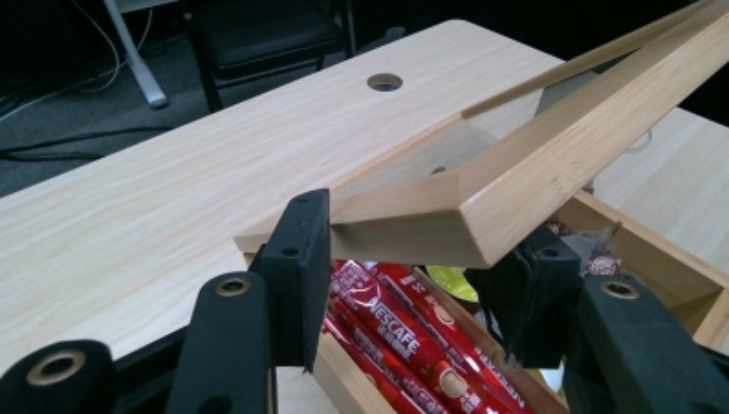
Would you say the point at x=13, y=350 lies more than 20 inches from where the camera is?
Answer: no
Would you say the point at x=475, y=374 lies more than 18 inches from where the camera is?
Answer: no
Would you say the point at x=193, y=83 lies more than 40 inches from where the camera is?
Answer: yes
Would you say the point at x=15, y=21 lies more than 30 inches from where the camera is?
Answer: yes
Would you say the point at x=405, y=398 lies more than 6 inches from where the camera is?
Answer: yes
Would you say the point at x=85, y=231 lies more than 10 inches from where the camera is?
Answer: yes
